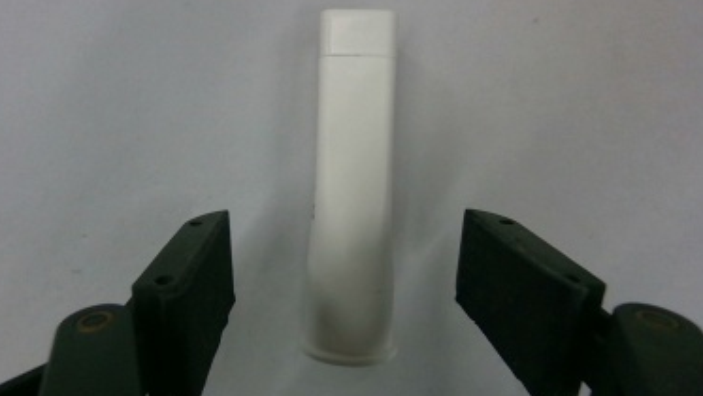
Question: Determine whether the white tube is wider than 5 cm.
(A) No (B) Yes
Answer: A

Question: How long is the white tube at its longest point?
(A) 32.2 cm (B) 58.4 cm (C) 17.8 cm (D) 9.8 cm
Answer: D

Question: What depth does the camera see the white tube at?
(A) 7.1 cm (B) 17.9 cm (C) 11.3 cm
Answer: C

